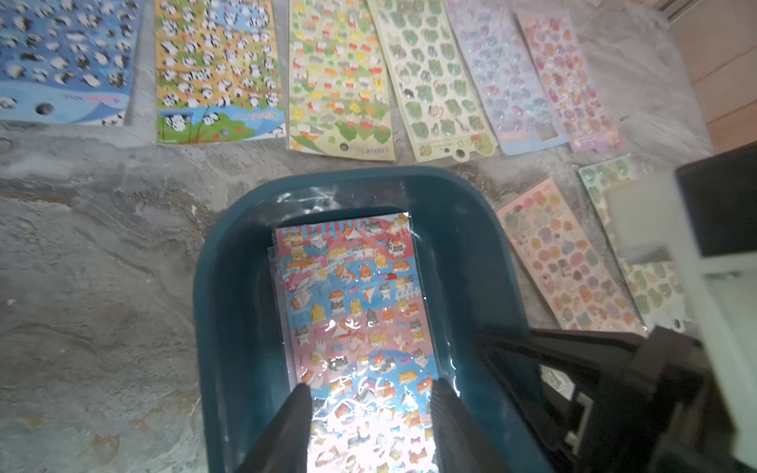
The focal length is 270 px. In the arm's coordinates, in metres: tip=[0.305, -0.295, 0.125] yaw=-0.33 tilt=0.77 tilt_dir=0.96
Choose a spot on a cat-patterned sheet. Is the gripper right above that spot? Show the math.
Cat-patterned sheet: pixel (356, 324)
Where the gripper would land: (338, 359)
Error right in the image ≈ 0.011 m
Error up in the image ≈ 0.021 m
Image right, in the arm's axes = (cos(yaw), sin(yaw)) = (cos(-0.33), sin(-0.33)) = (0.946, -0.324)
Image up, in the arm's axes = (-sin(yaw), cos(yaw)) = (0.324, 0.946)
Move = error right × image right + error up × image up = 0.011 × (0.946, -0.324) + 0.021 × (0.324, 0.946) = (0.017, 0.016) m
New position = tip + move = (0.305, -0.295) + (0.017, 0.016) = (0.322, -0.279) m
Length of the move = √(0.017² + 0.016²) = 0.023 m
Lined up (within 0.02 m)? 0.023 ≥ 0.02, so no
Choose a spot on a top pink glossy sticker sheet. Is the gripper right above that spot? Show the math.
Top pink glossy sticker sheet: pixel (590, 125)
Where the gripper would land: (338, 359)
Error right in the image ≈ 0.302 m
Error up in the image ≈ 0.237 m
Image right, in the arm's axes = (cos(yaw), sin(yaw)) = (cos(-0.33), sin(-0.33)) = (0.946, -0.324)
Image up, in the arm's axes = (-sin(yaw), cos(yaw)) = (0.324, 0.946)
Move = error right × image right + error up × image up = 0.302 × (0.946, -0.324) + 0.237 × (0.324, 0.946) = (0.362, 0.126) m
New position = tip + move = (0.305, -0.295) + (0.362, 0.126) = (0.667, -0.169) m
Length of the move = √(0.362² + 0.126²) = 0.383 m
Lined up (within 0.02 m)? 0.383 ≥ 0.02, so no
